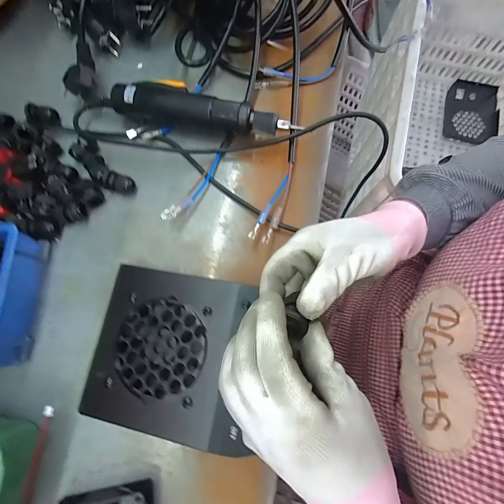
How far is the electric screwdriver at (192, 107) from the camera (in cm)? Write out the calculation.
Edges: (114, 111), (287, 121)
Actual size across the view ~ 21.8 cm
Apparent size = sqrt((287 - 114)**2 + (121 - 111)**2) = 173 px
Focal length ~ 270 px
Depth = focal length * actual size / apparent size = 270 * 21.8 / 173 = 34.0 cm
